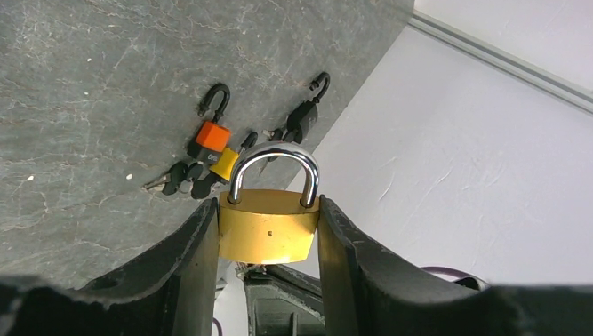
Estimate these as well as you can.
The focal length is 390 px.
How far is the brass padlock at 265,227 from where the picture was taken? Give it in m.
0.142 m

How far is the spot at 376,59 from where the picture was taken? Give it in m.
0.800 m

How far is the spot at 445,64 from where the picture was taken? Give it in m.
0.850 m

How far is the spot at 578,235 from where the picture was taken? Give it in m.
0.737 m

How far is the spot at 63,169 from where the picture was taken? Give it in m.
0.285 m

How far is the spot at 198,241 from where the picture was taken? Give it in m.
0.098 m

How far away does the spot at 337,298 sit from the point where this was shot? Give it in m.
0.092 m

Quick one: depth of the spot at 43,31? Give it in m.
0.214 m

